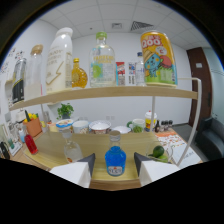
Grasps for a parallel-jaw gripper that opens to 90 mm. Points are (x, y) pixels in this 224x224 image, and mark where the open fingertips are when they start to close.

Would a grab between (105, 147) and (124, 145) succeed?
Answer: Yes

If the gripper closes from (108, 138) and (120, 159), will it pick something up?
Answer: Yes

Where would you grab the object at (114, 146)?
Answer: [[101, 151], [129, 145]]

